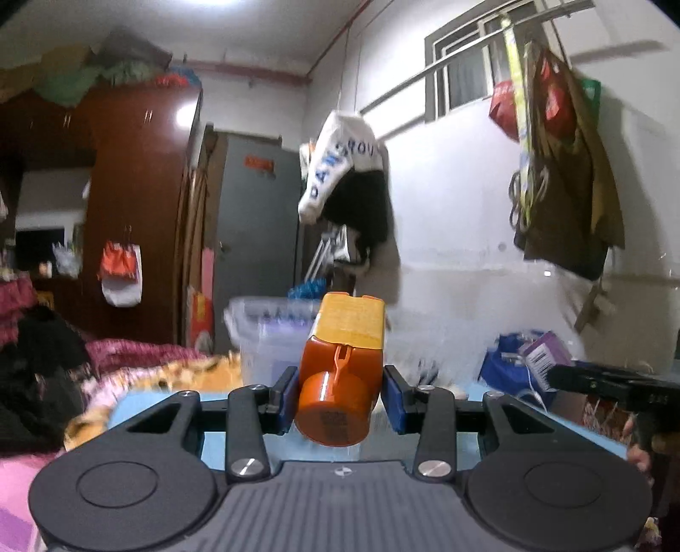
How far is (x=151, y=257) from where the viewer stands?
79.96 inches

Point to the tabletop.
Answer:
(139, 406)

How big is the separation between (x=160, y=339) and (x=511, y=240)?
232.0 centimetres

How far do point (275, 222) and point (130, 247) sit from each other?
50.51 inches

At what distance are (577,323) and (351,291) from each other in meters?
1.301

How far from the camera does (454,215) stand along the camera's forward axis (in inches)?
45.00

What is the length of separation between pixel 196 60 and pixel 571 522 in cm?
354.6

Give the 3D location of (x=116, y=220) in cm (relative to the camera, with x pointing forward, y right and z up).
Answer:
(186.3, -166.5, 61.0)

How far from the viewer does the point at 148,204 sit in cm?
196.3

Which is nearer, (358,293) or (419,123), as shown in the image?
(419,123)

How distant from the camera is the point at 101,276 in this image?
1.820m

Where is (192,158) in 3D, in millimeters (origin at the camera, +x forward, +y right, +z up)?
(2467, -1359, 1319)

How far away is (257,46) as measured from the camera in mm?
2301

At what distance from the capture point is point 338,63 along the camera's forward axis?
6.976ft

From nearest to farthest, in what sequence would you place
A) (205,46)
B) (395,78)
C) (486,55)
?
(486,55) < (395,78) < (205,46)

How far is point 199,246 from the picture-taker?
98.64 inches

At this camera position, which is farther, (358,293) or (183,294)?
(183,294)

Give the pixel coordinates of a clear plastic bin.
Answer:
(264, 336)

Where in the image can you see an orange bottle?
[340, 374]

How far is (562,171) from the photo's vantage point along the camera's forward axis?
54.9 cm
